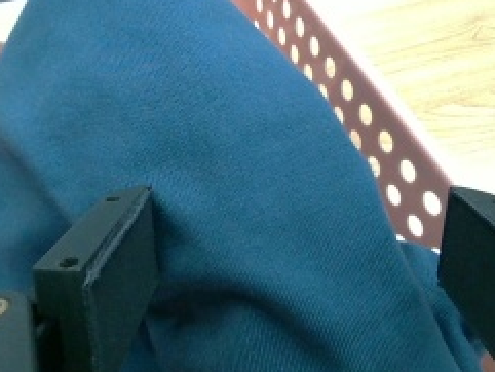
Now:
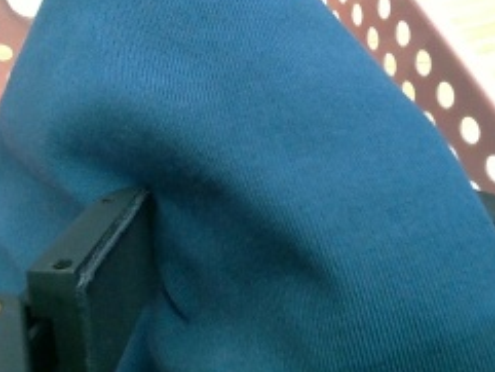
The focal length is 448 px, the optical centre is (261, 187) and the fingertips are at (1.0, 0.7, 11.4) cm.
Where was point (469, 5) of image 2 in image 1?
[383, 35]
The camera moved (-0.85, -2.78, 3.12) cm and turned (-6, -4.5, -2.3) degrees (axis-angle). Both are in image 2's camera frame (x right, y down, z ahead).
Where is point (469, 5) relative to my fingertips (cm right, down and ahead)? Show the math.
Match in image 1: (383, 35)
Lens distortion: small
Corrected for the turn = (383, 35) rotated by (6, 4.5, 2.3) degrees = (435, -18)
Disparity in x = 435 − 469 = -34 px
Pixels from centre = 435 − 261 = 174 px
Depth = (focal length × move right − pixels from centre × move ahead) ÷ disparity = (448 × (-0.85) − 174 × 3.12) ÷ (-34) = (-380.8 − 542.88) ÷ (-34) = -923.68 ÷ (-34) = 27.2 cm
Right of the camera ≈ 12.8 cm
Down from the camera ≈ -11.2 cm
Offset = (right, down, depth) − fingertips = (12.8, -11.2, 27.2) − (1.0, 0.7, 11.4) = (11.8, -11.9, 15.8) cm
Is that point where the fingertips would close? no
